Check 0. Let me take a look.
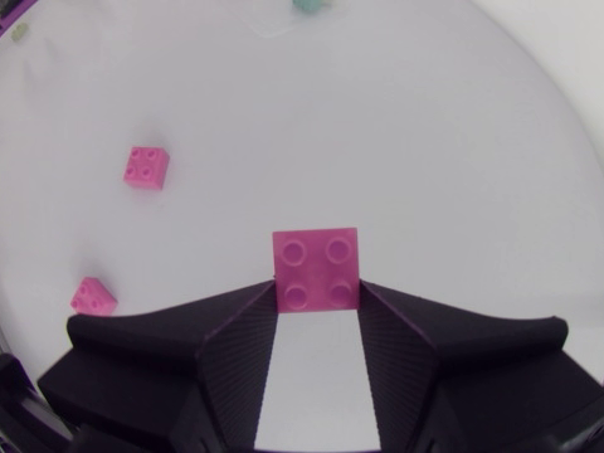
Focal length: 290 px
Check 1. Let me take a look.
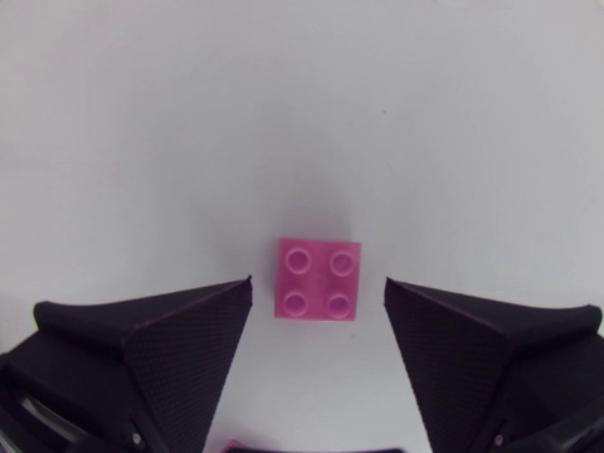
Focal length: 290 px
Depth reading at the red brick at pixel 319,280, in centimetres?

10.3

